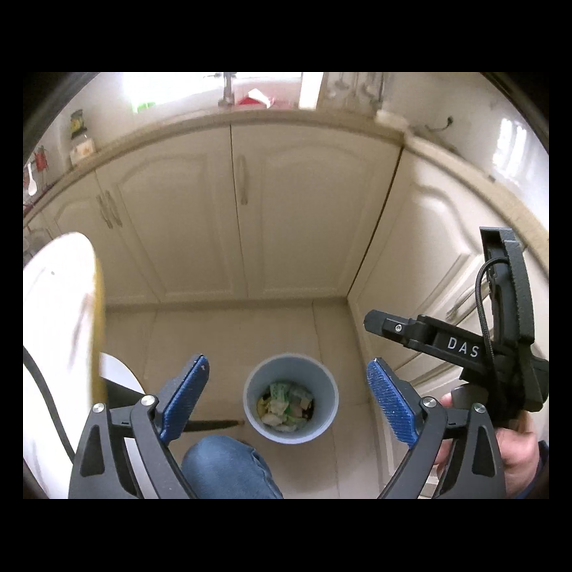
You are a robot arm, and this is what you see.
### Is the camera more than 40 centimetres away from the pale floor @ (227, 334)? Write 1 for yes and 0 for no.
1

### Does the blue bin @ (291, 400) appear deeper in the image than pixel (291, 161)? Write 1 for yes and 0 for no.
1

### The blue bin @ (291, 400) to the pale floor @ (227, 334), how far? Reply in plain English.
The 3D distance between the blue bin @ (291, 400) and the pale floor @ (227, 334) comes to 38.4 centimetres.

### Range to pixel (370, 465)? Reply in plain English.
Pixel (370, 465) has a depth from the camera of 57.0 centimetres.

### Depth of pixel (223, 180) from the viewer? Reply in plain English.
From the lens, pixel (223, 180) is about 44.6 centimetres away.

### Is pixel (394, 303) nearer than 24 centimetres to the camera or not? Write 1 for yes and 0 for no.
0

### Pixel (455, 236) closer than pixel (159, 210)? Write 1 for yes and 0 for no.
1

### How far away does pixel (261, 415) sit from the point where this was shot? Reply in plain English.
Seen from the camera, pixel (261, 415) lies at a depth of 61.8 centimetres.

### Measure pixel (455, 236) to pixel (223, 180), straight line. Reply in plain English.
The distance from pixel (455, 236) to pixel (223, 180) is 54.5 centimetres.

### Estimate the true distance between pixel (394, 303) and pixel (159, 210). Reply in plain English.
Measured in 3D, the distance from pixel (394, 303) to pixel (159, 210) is 74.8 centimetres.

